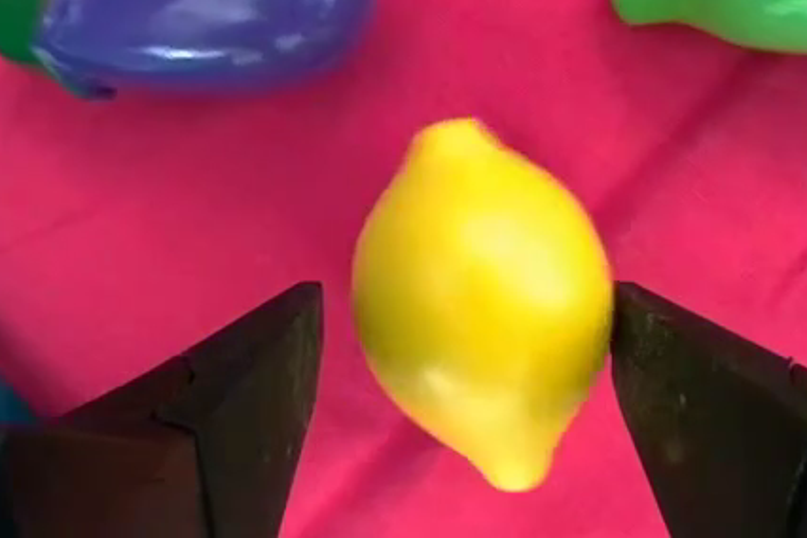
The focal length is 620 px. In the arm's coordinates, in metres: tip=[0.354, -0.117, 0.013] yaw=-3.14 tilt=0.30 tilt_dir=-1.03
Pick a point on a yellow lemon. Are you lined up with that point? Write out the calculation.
Yellow lemon: at (480, 264)
Where the gripper would land: (469, 311)
Error right in the image ≈ 0.003 m
Error up in the image ≈ 0.014 m
Image right, in the arm's axes = (cos(yaw), sin(yaw)) = (cos(-3.14), sin(-3.14)) = (-1.000, -0.002)
Image up, in the arm's axes = (-sin(yaw), cos(yaw)) = (0.002, -1.000)
Move = error right · image right + error up · image up = 0.003 · (-1.000, -0.002) + 0.014 · (0.002, -1.000) = (-0.003, -0.014) m
New position = tip + move = (0.354, -0.117) + (-0.003, -0.014) = (0.351, -0.131) m
Length of the move = √((-0.003)² + (-0.014)²) = 0.014 m
Lined up (within 0.02 m)? 0.014 < 0.02, so yes
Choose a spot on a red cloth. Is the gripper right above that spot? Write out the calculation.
Red cloth: at (792, 186)
Where the gripper would land: (469, 311)
Error right in the image ≈ 0.057 m
Error up in the image ≈ 0.023 m
Image right, in the arm's axes = (cos(yaw), sin(yaw)) = (cos(-3.14), sin(-3.14)) = (-1.000, -0.002)
Image up, in the arm's axes = (-sin(yaw), cos(yaw)) = (0.002, -1.000)
Move = error right · image right + error up · image up = 0.057 · (-1.000, -0.002) + 0.023 · (0.002, -1.000) = (-0.057, -0.023) m
New position = tip + move = (0.354, -0.117) + (-0.057, -0.023) = (0.297, -0.140) m
Length of the move = √((-0.057)² + (-0.023)²) = 0.061 m
Lined up (within 0.02 m)? 0.061 ≥ 0.02, so no
